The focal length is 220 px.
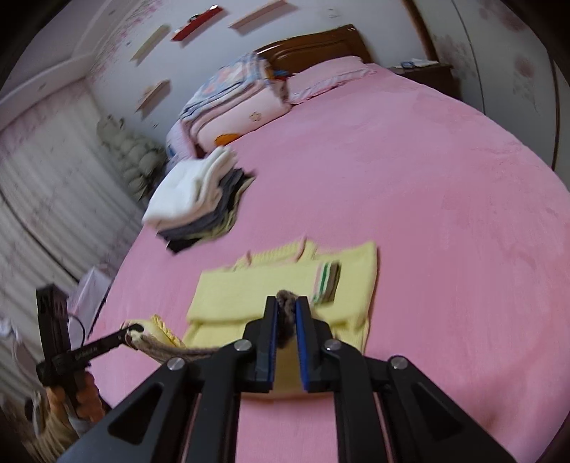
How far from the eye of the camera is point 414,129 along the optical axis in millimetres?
435

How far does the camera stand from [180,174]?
66.5 centimetres

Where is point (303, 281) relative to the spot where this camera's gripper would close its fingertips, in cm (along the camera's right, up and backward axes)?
(2.5, -1.7, -18.7)

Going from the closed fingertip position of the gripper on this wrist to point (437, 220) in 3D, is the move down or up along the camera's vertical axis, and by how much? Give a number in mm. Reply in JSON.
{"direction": "up", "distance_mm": 74}

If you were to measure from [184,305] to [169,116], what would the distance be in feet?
7.184

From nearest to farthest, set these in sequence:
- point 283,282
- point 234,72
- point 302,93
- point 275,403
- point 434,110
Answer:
1. point 275,403
2. point 283,282
3. point 434,110
4. point 234,72
5. point 302,93

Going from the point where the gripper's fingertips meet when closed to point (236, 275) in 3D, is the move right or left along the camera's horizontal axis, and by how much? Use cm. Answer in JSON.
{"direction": "left", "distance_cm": 9.2}

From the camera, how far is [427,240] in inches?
10.02

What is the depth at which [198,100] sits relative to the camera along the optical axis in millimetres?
1089

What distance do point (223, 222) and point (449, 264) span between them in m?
0.526

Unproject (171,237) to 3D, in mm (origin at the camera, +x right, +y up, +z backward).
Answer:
(-366, 26, -629)

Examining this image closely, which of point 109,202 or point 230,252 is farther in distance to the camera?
point 109,202

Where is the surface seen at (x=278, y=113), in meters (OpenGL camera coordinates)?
(-0.047, 0.789, -1.127)

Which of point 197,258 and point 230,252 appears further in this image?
point 197,258

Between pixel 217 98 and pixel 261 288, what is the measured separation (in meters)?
1.265

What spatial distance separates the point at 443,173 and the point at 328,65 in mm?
1411

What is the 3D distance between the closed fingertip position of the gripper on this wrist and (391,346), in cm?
15.2

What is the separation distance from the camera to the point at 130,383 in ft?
1.149

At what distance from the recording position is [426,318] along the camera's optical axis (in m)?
0.195

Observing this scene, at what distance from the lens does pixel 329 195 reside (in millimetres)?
435

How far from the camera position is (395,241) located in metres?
0.285

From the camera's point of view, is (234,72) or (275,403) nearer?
(275,403)

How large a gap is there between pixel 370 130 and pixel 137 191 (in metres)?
2.000

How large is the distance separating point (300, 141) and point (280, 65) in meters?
1.181

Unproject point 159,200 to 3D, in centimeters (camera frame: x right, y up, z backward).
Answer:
(-38.7, 13.8, -57.4)

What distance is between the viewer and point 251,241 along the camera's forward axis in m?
0.474

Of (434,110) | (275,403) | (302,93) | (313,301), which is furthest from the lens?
(302,93)
